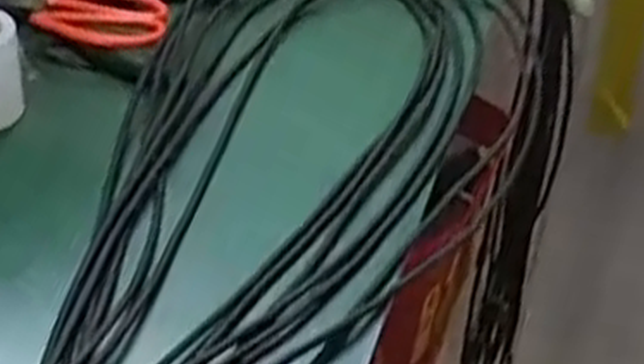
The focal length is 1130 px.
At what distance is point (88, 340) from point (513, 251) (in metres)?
0.60

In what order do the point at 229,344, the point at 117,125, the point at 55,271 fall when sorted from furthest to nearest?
the point at 117,125
the point at 55,271
the point at 229,344

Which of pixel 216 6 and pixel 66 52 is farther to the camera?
pixel 216 6

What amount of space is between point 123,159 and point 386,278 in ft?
0.52

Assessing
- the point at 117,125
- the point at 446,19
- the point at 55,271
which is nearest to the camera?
the point at 55,271

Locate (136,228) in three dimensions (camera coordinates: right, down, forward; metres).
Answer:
(-0.090, 0.022, 0.550)

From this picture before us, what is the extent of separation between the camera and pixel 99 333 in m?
0.49

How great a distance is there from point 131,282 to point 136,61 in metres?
0.17

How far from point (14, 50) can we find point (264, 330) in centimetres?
22.2

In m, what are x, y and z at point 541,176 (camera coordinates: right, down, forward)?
(0.186, -0.004, 0.954)

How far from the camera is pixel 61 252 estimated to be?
0.53 metres

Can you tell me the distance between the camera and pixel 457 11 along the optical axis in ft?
2.33

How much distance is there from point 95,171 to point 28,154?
0.120 ft

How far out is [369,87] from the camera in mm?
873

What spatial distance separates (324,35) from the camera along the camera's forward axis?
2.623 ft

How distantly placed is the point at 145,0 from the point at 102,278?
235 millimetres

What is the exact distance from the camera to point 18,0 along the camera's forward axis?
0.69 metres

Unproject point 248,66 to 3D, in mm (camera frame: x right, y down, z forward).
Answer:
(-38, -61, 592)

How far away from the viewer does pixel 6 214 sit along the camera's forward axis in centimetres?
54.9

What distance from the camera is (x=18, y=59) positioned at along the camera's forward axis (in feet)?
1.95

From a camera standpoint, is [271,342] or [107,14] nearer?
[271,342]

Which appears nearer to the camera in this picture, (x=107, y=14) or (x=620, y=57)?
(x=107, y=14)

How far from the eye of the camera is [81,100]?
24.89 inches
